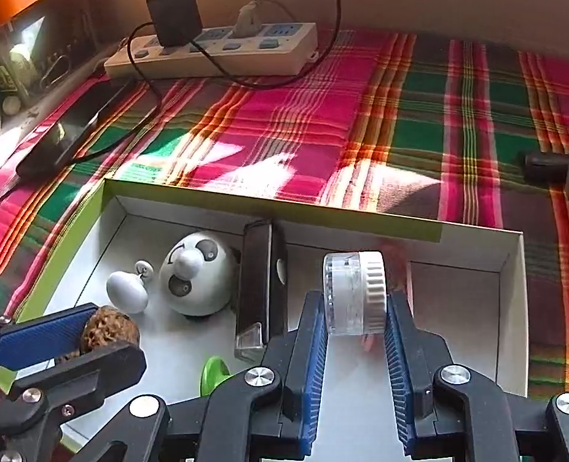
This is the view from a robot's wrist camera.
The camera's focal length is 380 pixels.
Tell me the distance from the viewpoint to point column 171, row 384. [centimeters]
17.1
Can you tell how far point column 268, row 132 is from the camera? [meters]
0.280
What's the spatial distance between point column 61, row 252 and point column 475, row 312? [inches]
8.9
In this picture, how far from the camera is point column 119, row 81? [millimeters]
384
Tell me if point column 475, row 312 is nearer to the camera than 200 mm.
Yes.
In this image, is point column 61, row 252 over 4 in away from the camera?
Yes.
